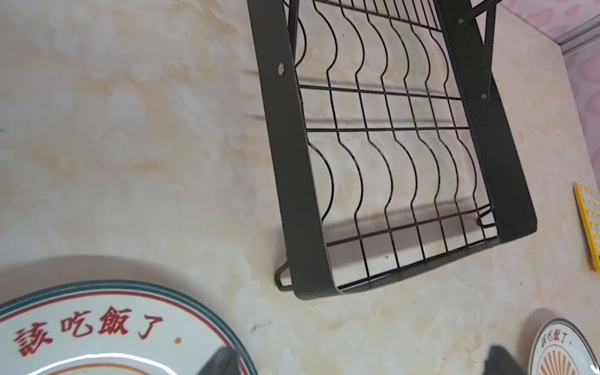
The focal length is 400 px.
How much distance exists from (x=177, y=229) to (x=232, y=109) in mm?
98

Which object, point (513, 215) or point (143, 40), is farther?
point (513, 215)

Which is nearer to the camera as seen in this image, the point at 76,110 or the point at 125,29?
the point at 76,110

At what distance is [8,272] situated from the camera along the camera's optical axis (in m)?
0.25

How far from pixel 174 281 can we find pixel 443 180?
11.86 inches

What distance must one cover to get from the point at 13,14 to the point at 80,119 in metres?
0.07

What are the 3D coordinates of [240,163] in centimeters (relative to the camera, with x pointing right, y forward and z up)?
(-4.4, 32.7, 1.9)

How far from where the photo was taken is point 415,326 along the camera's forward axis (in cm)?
37.4

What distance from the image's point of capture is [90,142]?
0.28 meters

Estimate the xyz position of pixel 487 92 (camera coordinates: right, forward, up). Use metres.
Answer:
(0.220, 0.434, 0.104)

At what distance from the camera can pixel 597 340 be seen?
0.54m

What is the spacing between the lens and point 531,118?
1.981 feet

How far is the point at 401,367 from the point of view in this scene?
35.6 centimetres

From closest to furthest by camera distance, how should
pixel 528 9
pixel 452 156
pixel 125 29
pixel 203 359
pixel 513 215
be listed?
pixel 203 359 → pixel 125 29 → pixel 513 215 → pixel 452 156 → pixel 528 9

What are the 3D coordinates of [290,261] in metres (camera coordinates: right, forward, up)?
(-0.004, 0.298, -0.048)

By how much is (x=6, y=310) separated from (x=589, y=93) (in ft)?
3.10

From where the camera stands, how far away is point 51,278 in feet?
0.84

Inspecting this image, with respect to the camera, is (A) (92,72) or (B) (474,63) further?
(B) (474,63)

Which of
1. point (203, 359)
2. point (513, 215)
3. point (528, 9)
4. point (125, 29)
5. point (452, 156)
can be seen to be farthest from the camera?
point (528, 9)

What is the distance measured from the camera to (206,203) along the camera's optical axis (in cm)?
30.7

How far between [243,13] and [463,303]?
0.35 meters

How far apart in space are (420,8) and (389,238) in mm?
297

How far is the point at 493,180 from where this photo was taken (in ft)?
1.47
